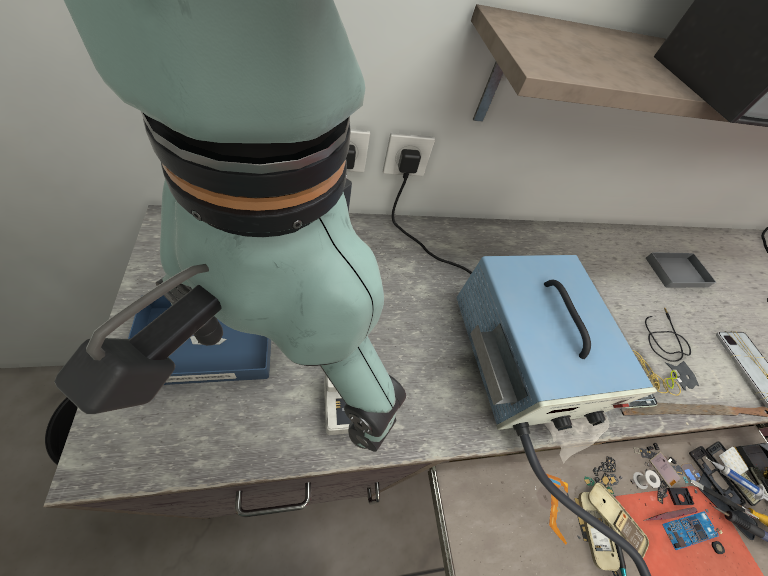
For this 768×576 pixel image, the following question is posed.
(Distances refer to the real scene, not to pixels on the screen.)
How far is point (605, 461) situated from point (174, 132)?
0.830m

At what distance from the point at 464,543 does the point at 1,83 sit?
953 millimetres

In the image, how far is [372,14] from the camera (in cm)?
47.1

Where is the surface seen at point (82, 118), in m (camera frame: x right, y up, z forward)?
(-0.464, 0.261, 0.536)

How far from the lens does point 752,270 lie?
905 millimetres

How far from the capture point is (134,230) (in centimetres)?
73.4

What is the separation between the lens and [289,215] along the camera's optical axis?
107 millimetres

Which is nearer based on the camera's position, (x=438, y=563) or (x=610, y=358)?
(x=610, y=358)

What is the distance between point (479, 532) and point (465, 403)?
20.6cm

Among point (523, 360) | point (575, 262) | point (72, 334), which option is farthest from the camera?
point (72, 334)

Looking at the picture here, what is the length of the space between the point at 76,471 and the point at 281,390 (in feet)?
0.837

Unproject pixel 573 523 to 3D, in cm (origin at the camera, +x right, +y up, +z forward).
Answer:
(32.2, -40.0, 59.2)

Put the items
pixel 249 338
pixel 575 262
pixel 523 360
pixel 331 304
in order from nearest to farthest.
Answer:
1. pixel 331 304
2. pixel 523 360
3. pixel 249 338
4. pixel 575 262

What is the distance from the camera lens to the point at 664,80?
435 mm

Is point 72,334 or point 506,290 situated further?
point 72,334

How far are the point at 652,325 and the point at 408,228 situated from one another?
21.86 inches

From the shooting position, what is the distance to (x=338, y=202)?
0.437 ft

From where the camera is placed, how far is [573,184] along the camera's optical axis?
0.781 meters

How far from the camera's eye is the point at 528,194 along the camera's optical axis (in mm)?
790

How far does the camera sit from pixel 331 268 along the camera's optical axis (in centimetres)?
12.7

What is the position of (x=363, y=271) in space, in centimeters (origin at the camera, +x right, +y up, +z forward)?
(-0.8, 0.6, 13.4)

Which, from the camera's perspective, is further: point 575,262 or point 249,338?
point 575,262

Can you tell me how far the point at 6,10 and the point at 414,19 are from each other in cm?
50.4
